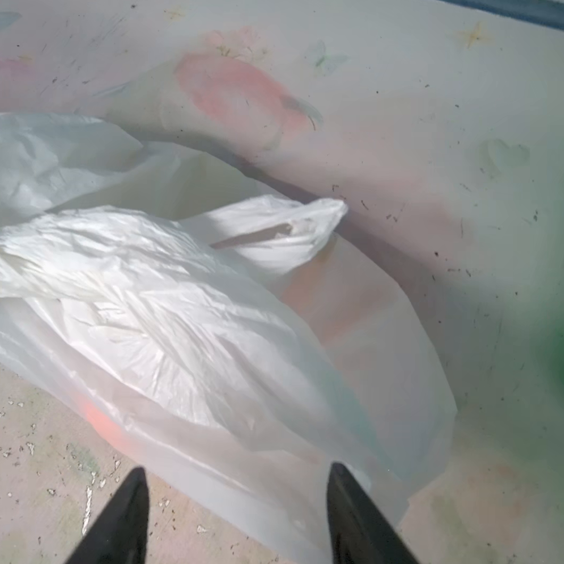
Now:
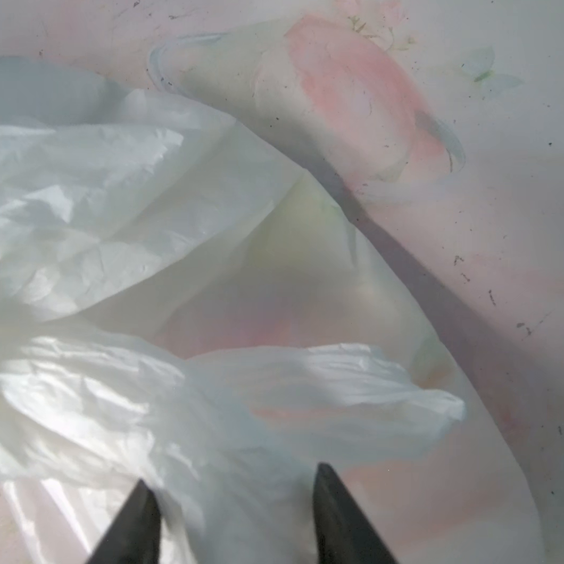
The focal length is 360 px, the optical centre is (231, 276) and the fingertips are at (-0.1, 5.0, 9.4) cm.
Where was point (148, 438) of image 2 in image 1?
[117, 260]
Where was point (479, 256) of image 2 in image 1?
[348, 180]
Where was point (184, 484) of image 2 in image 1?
[148, 282]
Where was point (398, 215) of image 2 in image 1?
[287, 169]
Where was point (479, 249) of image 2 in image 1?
[346, 175]
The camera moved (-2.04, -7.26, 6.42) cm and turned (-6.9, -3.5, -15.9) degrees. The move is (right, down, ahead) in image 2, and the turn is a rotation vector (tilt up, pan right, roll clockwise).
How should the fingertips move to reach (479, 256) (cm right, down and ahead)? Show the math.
Same point in image 1: (348, 180)
Lens distortion: small, but non-square pixels can throw off triangulation
Depth ≈ 24.9 cm
Right of the camera = (x − centre x) × depth ÷ focal length = (479 − 231) × 24.9 ÷ 360 = 17.2 cm
Down from the camera = (y − centre y) × depth ÷ focal length = (256 − 276) × 24.9 ÷ 360 = -1.4 cm
Offset = (right, down, depth) − fingertips = (17.2, -1.4, 24.9) − (-0.1, 5.0, 9.4) = (17.3, -6.4, 15.5) cm
Between the fingers? no
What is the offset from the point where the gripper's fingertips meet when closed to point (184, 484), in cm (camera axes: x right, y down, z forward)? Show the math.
Same point in image 1: (148, 282)
Lens distortion: small
Without the rotation = (148, 282) rotated by (6.9, 3.5, 15.9) degrees = (177, 219)
Disparity in y = 219 − 484 = -265 px
Pixels from centre = 219 − 276 = -57 px
Depth = (focal length × move down − pixels from centre × move ahead) ÷ disparity = (360 × (-7.26) − (-57) × 6.42) ÷ (-265) = (-2613.6 − (-365.94)) ÷ (-265) = -2247.66 ÷ (-265) = 8.5 cm
Right of the camera ≈ -1.1 cm
Down from the camera ≈ 4.6 cm
Offset = (right, down, depth) − fingertips = (-1.1, 4.6, 8.5) − (-0.1, 5.0, 9.4) = (-1.0, -0.4, -0.9) cm
Between the fingers? yes
